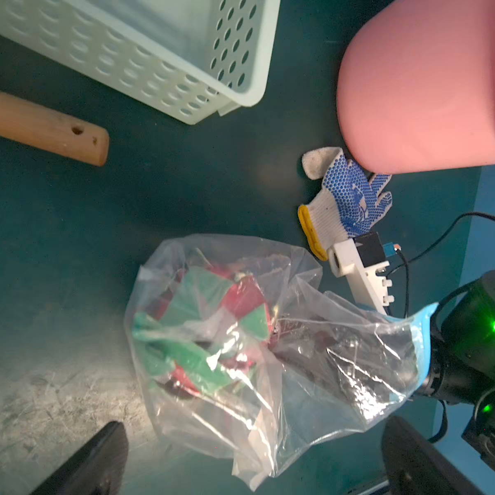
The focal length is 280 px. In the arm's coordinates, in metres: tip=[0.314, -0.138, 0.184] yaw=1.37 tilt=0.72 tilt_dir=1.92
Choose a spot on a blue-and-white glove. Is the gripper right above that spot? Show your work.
Blue-and-white glove: pixel (349, 205)
Going straight down, the gripper lands at: (131, 306)
Error right in the picture ≈ 0.240 m
Error up in the picture ≈ 0.085 m
Picture right, in the arm's axes = (cos(yaw), sin(yaw)) = (cos(1.37), sin(1.37)) = (0.199, 0.980)
Picture up, in the arm's axes = (-sin(yaw), cos(yaw)) = (-0.980, 0.199)
Move = error right * picture right + error up * picture up = 0.240 * (0.199, 0.980) + 0.085 * (-0.980, 0.199) = (-0.036, 0.252) m
Target = tip + move = (0.314, -0.138) + (-0.036, 0.252) = (0.278, 0.114) m
Distance to move = sqrt((-0.036)^2 + 0.252^2) = 0.255 m
Lined up (within 0.02 m)? 0.255 >= 0.02, so no
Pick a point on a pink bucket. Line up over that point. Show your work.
Pink bucket: pixel (464, 86)
Going straight down, the gripper lands at: (131, 306)
Error right in the picture ≈ 0.217 m
Error up in the picture ≈ 0.163 m
Picture right, in the arm's axes = (cos(yaw), sin(yaw)) = (cos(1.37), sin(1.37)) = (0.199, 0.980)
Picture up, in the arm's axes = (-sin(yaw), cos(yaw)) = (-0.980, 0.199)
Move = error right * picture right + error up * picture up = 0.217 * (0.199, 0.980) + 0.163 * (-0.980, 0.199) = (-0.117, 0.245) m
Target = tip + move = (0.314, -0.138) + (-0.117, 0.245) = (0.197, 0.107) m
Distance to move = sqrt((-0.117)^2 + 0.245^2) = 0.272 m
Lined up before moving (within 0.02 m)? 0.272 >= 0.02, so no
